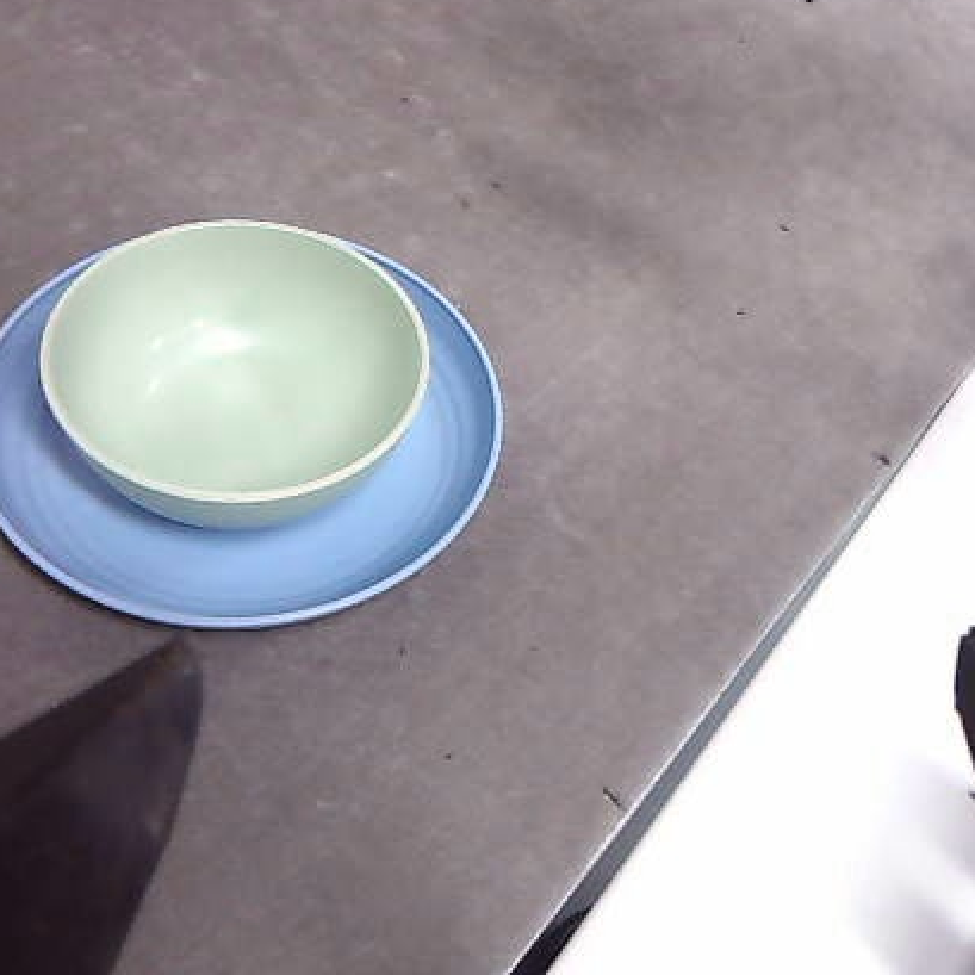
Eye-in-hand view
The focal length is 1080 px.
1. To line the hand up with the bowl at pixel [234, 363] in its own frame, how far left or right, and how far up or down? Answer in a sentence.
The alignment correction needed for the bowl at pixel [234, 363] in the gripper frame is 15.0 centimeters left and 7.5 centimeters down.
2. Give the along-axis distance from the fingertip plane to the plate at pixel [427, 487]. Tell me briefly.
29.8 centimeters or so.
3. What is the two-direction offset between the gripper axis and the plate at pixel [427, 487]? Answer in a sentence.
The gripper should go 6.5 centimeters left and 11.6 centimeters down.
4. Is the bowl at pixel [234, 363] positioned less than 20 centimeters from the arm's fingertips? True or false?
False.
